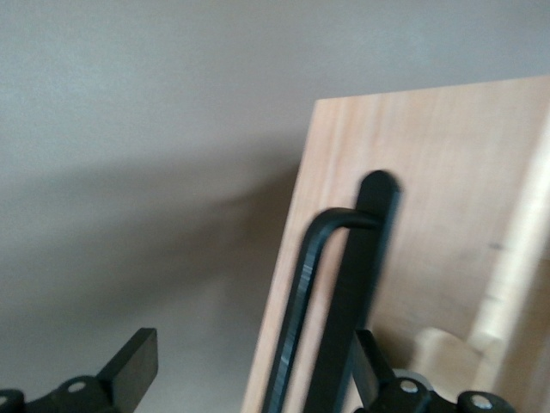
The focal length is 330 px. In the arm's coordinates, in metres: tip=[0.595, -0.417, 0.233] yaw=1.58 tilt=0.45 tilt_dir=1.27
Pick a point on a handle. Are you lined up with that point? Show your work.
Handle: at (333, 311)
Spot straight below the gripper: (177, 204)
Error right in the picture ≈ 0.045 m
Error up in the picture ≈ -0.005 m
Picture right, in the arm's axes = (cos(yaw), sin(yaw)) = (cos(1.58), sin(1.58)) = (-0.009, 1.000)
Picture up, in the arm's axes = (-sin(yaw), cos(yaw)) = (-1.000, -0.009)
Move = error right · picture right + error up · picture up = 0.045 · (-0.009, 1.000) + (-0.005) · (-1.000, -0.009) = (0.005, 0.045) m
Target = tip + move = (0.595, -0.417) + (0.005, 0.045) = (0.600, -0.372) m
Length of the move = √(0.005² + 0.045²) = 0.045 m
Lined up (within 0.02 m)? 0.045 ≥ 0.02, so no
